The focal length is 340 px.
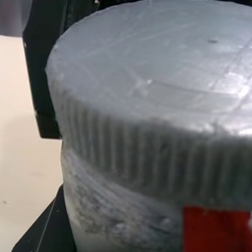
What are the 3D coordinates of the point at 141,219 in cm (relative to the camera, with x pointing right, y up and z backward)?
(0.2, -1.5, -5.2)

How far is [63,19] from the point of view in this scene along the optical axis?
0.08 m

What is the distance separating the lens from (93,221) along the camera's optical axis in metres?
0.06

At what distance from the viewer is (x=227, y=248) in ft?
0.17

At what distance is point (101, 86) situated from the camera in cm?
5.5

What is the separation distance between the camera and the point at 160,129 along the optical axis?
0.158ft

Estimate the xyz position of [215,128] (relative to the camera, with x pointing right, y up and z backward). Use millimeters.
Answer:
(13, 0, -47)

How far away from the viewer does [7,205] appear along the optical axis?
0.878ft

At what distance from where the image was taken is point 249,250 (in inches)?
2.06

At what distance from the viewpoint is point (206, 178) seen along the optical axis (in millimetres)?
49

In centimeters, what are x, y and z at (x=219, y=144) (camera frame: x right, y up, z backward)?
(1.3, -0.3, -4.6)

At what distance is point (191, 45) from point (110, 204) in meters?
0.03

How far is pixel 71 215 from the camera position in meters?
0.06
